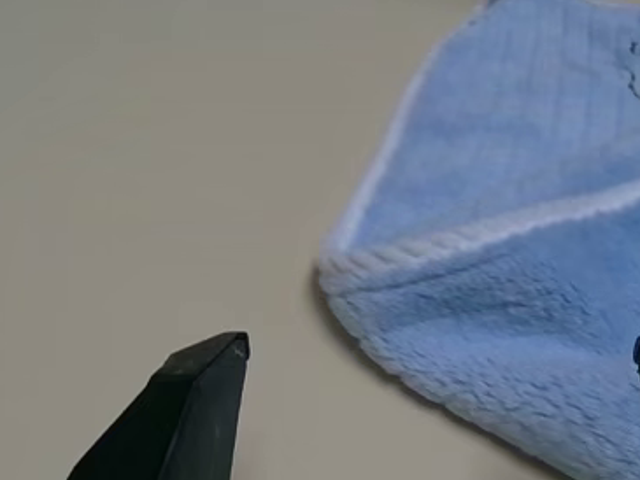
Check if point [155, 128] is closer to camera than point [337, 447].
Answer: no
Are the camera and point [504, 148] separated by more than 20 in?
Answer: no
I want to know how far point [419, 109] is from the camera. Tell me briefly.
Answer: From where the picture was taken, point [419, 109] is about 11.3 in away.
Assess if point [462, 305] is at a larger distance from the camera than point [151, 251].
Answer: no
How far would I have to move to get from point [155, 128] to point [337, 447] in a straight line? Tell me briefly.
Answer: Point [337, 447] lies at a distance from point [155, 128] of about 7.0 in.
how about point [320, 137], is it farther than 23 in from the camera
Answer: no
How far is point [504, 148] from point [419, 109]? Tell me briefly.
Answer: The distance of point [504, 148] from point [419, 109] is about 1.6 in.
